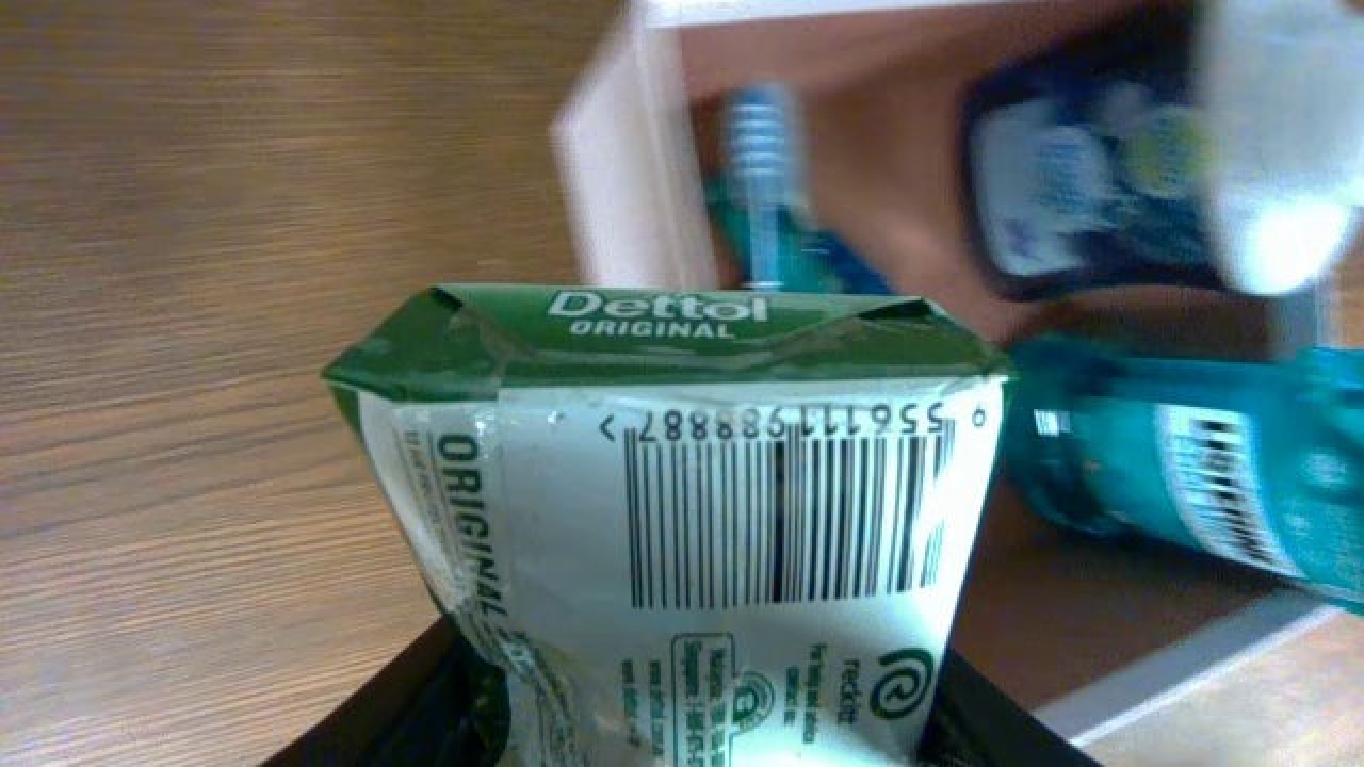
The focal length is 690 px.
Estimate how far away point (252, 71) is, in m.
0.185
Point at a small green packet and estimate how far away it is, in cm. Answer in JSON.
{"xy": [685, 467], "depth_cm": 6.0}
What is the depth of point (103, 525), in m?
0.183
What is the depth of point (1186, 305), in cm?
23.0
